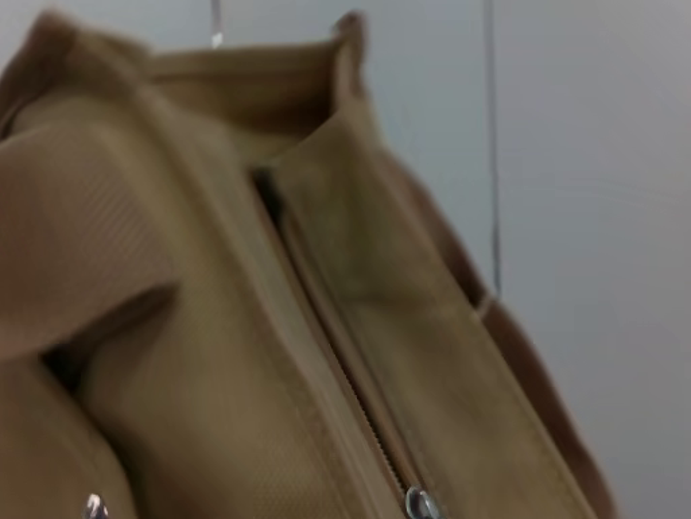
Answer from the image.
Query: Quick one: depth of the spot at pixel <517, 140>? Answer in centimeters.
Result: 61.7
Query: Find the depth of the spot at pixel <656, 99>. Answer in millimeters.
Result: 542
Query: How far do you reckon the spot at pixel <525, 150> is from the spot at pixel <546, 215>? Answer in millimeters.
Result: 52
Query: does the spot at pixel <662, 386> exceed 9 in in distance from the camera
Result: yes
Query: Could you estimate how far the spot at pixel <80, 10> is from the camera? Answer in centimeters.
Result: 82.5
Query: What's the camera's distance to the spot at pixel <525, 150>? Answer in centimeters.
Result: 61.2
